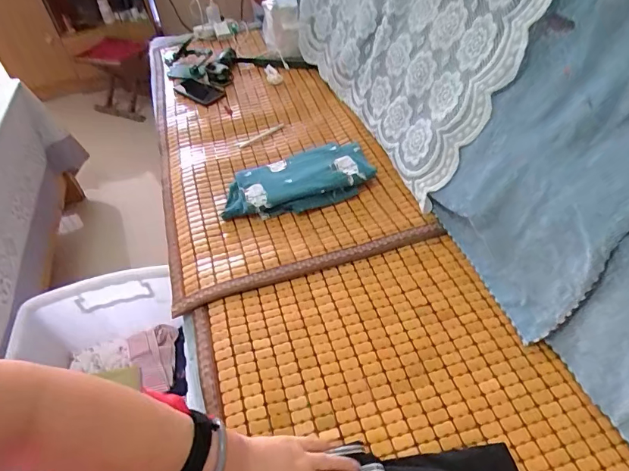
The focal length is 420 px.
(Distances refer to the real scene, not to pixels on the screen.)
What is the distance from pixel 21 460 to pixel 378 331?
468 millimetres

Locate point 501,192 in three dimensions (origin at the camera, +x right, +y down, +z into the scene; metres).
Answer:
(0.293, -0.067, 0.664)

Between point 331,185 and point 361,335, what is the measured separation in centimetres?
33.6

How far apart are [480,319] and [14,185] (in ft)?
3.57

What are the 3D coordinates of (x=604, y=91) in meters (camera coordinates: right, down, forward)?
(0.372, -0.185, 0.543)

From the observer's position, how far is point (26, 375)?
0.31 meters

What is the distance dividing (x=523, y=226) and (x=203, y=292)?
0.53 m

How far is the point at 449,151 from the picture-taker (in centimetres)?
77.6

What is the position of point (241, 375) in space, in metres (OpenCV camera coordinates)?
(-0.106, 0.203, 0.614)

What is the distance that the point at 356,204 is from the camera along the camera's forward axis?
0.85 m

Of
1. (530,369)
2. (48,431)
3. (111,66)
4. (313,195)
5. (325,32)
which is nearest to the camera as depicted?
(48,431)

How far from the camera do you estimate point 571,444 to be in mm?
539

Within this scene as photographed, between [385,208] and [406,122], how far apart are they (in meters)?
0.20

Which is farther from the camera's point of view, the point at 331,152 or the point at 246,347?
the point at 331,152

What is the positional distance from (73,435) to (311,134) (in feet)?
2.81

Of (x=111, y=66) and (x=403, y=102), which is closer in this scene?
(x=403, y=102)

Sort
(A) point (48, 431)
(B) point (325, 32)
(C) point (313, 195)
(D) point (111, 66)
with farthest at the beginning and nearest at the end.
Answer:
(D) point (111, 66), (B) point (325, 32), (C) point (313, 195), (A) point (48, 431)

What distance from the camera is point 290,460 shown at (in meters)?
0.46

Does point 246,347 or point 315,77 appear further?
point 315,77

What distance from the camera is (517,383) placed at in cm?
59.4

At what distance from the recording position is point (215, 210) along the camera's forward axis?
0.86 meters

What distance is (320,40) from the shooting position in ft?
3.89

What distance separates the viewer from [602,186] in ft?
1.77
